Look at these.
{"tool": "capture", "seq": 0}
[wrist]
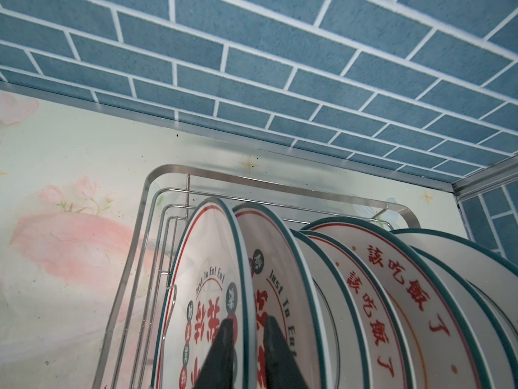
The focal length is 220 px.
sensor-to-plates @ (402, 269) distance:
156 mm
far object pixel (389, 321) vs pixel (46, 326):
pixel (46, 326)
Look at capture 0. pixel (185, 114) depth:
368 mm
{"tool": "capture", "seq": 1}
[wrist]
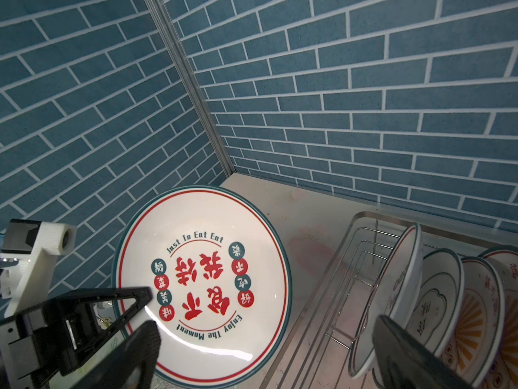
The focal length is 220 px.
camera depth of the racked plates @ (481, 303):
225 mm
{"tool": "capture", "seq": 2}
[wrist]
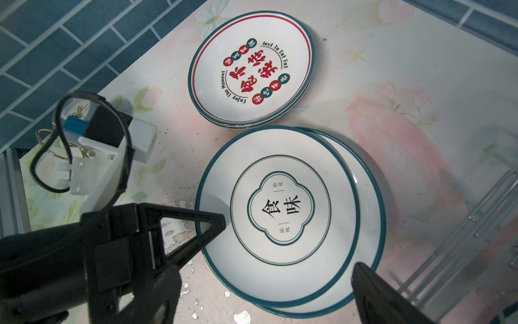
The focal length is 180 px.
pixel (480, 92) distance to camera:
231 mm
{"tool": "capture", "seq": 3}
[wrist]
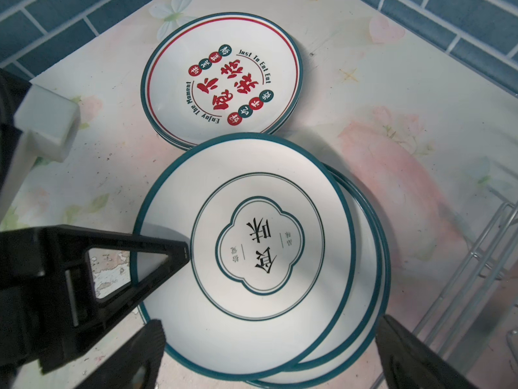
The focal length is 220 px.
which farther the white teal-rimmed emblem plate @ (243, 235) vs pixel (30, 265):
the white teal-rimmed emblem plate @ (243, 235)
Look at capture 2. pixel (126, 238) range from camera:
134 mm
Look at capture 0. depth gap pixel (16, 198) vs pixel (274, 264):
124 mm
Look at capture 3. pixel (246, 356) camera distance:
165 mm
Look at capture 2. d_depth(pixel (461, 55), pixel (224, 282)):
53 mm
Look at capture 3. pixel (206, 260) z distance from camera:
183 mm
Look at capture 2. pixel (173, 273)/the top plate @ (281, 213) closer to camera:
pixel (173, 273)
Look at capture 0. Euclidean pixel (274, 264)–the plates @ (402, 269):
96 mm
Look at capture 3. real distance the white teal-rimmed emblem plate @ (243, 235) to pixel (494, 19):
388 mm
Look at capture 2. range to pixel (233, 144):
231 mm
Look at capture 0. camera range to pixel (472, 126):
388 mm
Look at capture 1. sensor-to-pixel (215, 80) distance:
674 mm
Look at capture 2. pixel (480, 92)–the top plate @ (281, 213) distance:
291 mm
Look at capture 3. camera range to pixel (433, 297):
201 mm
